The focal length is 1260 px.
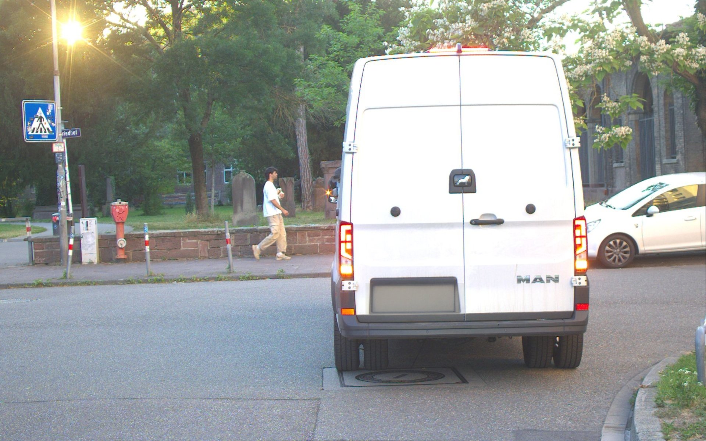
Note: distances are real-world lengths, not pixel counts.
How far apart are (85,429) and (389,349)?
9.40 ft

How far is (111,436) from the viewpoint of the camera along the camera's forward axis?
8.00m

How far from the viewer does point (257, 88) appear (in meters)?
40.9

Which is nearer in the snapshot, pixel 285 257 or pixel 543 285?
pixel 543 285

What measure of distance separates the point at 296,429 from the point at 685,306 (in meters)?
8.33

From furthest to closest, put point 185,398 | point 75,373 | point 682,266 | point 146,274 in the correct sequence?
point 146,274, point 682,266, point 75,373, point 185,398

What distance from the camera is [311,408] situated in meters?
9.11

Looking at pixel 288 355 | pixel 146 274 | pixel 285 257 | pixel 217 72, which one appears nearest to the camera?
pixel 288 355

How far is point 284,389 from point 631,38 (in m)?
14.4

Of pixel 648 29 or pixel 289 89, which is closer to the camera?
pixel 648 29

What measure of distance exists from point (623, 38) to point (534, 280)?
536 inches

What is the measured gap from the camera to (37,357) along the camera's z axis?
12.1m

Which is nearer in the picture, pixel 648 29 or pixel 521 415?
pixel 521 415

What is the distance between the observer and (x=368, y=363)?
1042 centimetres

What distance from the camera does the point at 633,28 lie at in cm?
2710

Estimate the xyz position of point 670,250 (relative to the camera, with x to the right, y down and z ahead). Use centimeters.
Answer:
(555, 59, 2184)

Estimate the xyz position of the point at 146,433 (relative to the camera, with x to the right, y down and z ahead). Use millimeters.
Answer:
(-1311, 1387, 8079)

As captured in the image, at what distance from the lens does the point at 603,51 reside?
22.5 metres

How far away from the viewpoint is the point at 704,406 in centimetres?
797

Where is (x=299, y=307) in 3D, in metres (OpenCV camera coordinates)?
(-0.66, 1.18, 16.27)

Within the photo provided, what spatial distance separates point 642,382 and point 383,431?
2.86 metres

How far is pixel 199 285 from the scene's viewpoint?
2107cm

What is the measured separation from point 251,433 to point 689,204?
16.5 metres
